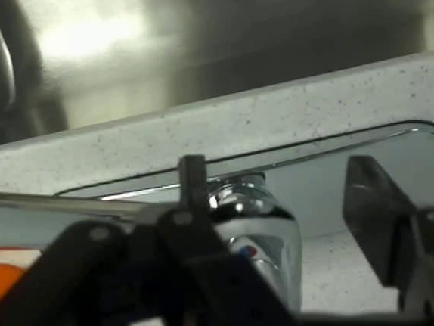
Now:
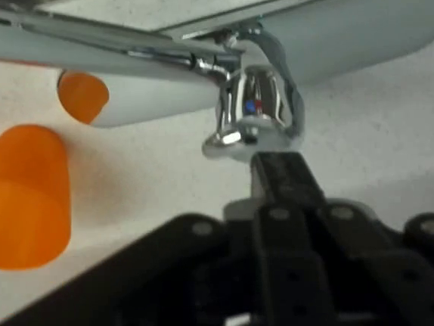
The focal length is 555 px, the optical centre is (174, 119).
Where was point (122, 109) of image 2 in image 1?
hidden
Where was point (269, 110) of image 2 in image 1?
hidden
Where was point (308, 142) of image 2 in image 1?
[305, 295]
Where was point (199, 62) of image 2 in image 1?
hidden
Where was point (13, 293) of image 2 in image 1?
out of view
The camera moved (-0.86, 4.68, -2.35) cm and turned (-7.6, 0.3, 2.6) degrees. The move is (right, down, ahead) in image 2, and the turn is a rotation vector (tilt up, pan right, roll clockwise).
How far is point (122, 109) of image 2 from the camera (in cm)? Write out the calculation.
Match in image 1: hidden, so can't triangulate
Depth ≈ 37.1 cm
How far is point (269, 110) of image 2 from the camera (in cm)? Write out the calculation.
Match in image 1: hidden, so can't triangulate
Depth ≈ 22.7 cm
